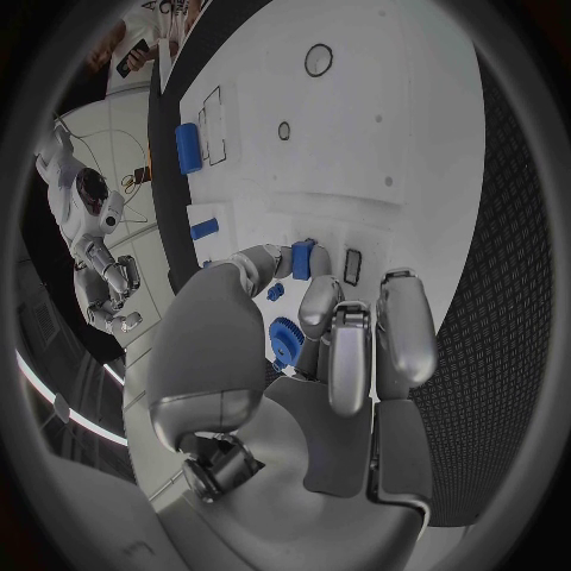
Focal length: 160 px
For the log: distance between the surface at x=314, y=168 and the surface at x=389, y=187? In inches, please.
2.2 in
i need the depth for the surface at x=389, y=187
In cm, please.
8.2 cm
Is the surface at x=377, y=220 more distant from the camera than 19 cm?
no
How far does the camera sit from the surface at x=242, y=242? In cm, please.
21.2 cm
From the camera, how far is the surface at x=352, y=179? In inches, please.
3.7 in
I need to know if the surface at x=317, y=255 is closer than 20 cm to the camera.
yes
